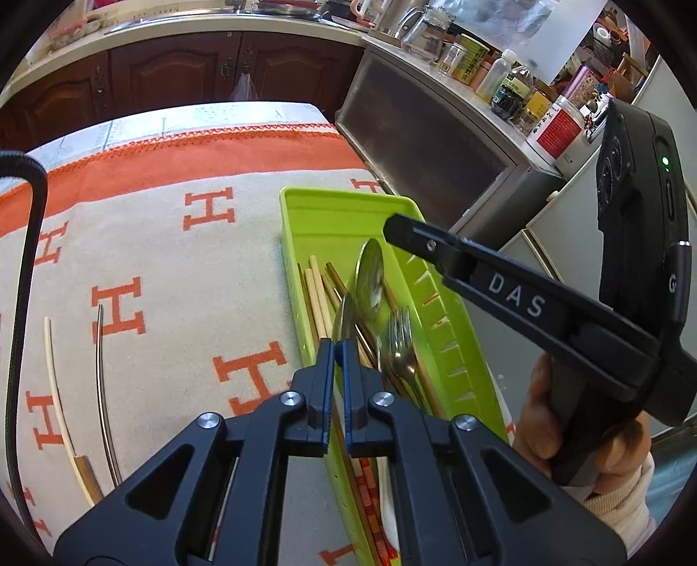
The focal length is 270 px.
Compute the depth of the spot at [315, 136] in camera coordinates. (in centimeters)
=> I'd say 32.2 centimeters.
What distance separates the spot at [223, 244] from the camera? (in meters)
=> It's roughly 0.197 meters from the lens.
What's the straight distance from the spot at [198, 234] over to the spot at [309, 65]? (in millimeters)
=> Roughly 757 millimeters.
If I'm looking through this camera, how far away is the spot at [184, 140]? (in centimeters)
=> It's about 24.5 centimeters away.
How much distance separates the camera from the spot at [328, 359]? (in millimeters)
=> It's roughly 104 millimeters from the lens.
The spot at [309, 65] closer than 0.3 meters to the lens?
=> No
